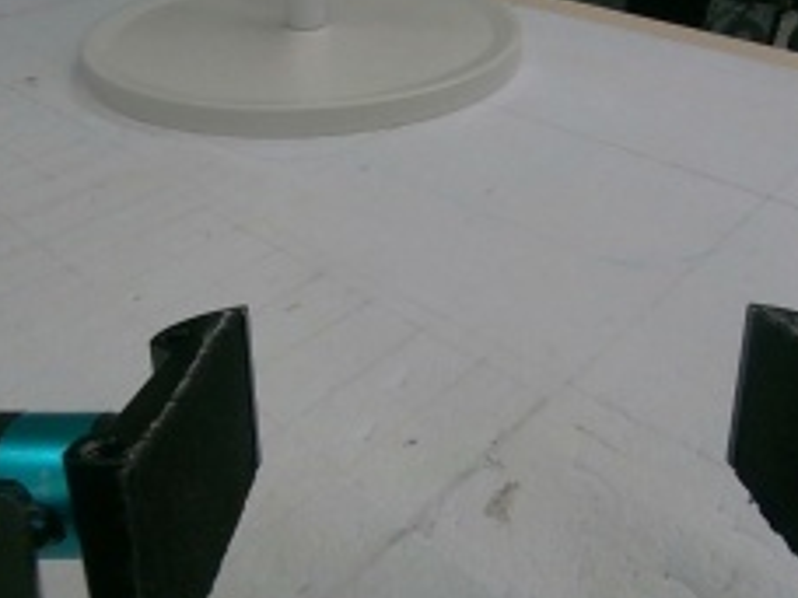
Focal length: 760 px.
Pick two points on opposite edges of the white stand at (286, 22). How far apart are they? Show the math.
Actual size ≈ 20.4 cm
Endpoints: (103, 22), (516, 22)
Apparent size = 516 - 103 = 413 px
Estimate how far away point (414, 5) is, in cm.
39.8
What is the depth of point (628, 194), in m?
0.26
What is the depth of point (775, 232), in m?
0.24
